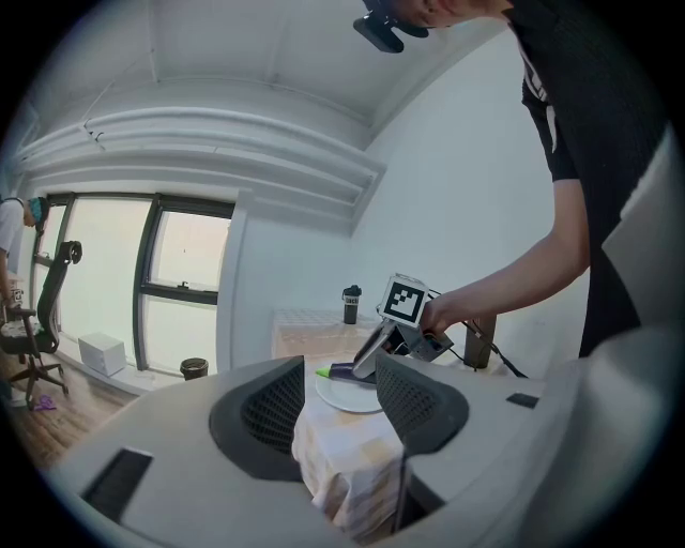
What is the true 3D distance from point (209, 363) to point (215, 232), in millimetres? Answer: Estimated: 1308 millimetres.
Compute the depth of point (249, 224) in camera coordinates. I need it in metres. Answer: It's 1.193 metres away.
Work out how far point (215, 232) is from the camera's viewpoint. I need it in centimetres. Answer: The camera is 132.6 centimetres from point (215, 232).
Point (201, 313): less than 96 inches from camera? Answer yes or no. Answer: yes
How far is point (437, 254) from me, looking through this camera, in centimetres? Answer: Roughly 71.1 centimetres from the viewpoint.
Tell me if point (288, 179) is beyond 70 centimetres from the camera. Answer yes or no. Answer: yes
